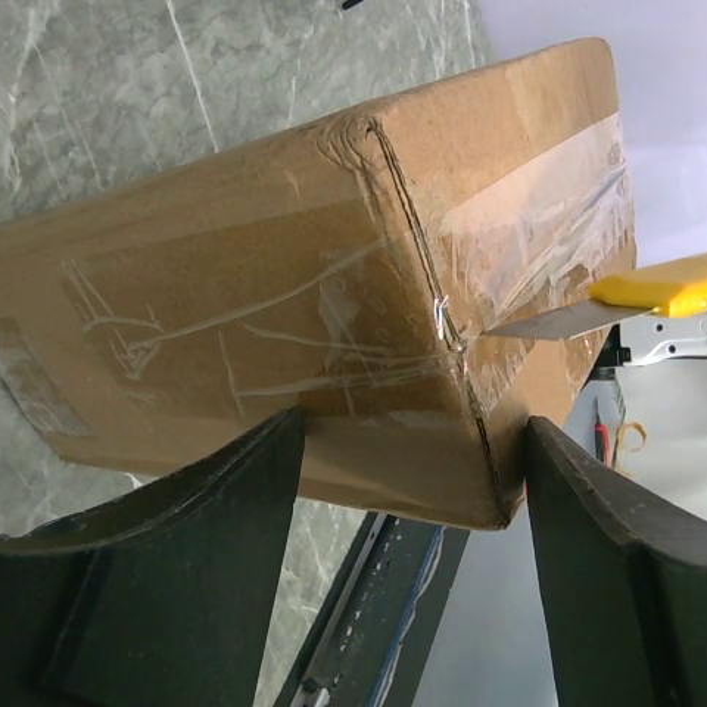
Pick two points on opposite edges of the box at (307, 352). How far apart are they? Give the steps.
Real size: about 25.6 cm
Edges: (40, 432), (633, 256)
Size in the image = sqrt((633 - 40)^2 + (432 - 256)^2) = 619 px
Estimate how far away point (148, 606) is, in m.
0.071
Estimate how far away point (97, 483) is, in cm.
26.7
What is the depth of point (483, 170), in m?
0.134
